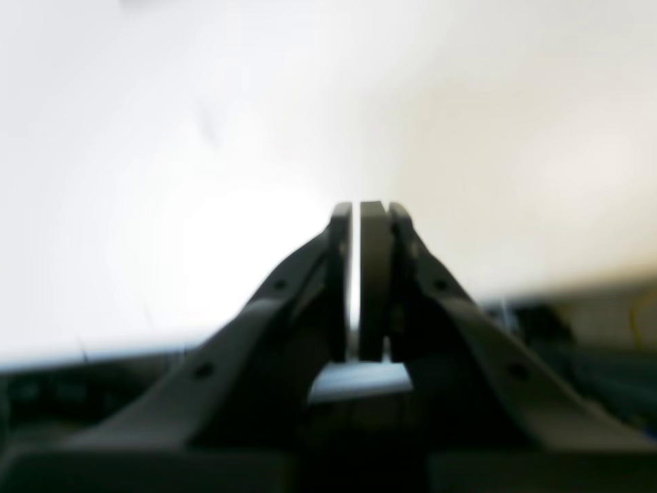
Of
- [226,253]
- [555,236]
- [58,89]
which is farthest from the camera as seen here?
[58,89]

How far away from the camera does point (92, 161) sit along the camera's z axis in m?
0.216

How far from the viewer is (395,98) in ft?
0.594

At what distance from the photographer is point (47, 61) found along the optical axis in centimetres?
23.7

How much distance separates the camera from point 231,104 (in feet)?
0.669

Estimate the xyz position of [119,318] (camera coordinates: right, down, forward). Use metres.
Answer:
(-0.102, 0.035, 0.193)

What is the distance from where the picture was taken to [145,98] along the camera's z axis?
0.217 m

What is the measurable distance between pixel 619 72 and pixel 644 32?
0.076 ft

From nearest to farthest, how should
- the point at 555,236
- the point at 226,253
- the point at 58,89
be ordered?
the point at 555,236, the point at 226,253, the point at 58,89

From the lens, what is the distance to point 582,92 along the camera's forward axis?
157 millimetres

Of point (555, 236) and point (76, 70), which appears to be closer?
point (555, 236)

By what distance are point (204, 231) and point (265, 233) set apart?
0.105 ft

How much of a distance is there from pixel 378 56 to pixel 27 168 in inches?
8.01

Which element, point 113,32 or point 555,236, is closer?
point 555,236

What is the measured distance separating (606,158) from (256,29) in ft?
0.616

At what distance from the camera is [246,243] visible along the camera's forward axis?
0.185m

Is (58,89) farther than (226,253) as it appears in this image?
Yes

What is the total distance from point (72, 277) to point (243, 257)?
94 millimetres

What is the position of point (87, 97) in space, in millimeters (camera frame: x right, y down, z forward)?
(-136, -85, 226)

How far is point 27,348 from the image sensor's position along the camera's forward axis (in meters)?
0.203

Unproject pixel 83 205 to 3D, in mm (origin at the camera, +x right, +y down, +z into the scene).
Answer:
(-130, -22, 212)

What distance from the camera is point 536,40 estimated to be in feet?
0.547

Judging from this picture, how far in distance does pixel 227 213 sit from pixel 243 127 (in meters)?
0.046
